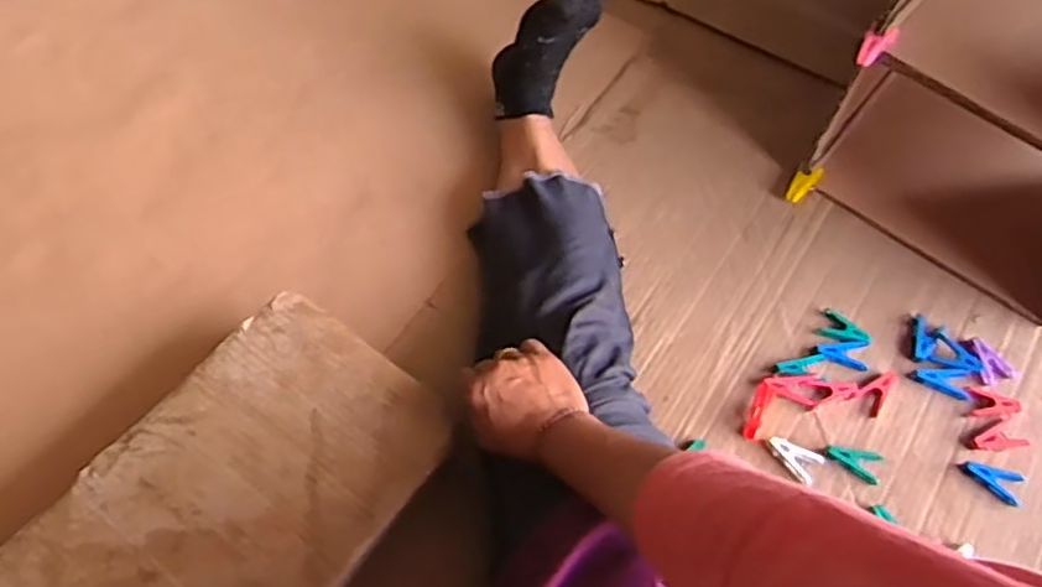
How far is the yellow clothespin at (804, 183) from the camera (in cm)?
91.5
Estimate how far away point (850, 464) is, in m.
0.766
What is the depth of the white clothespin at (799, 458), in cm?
76.5
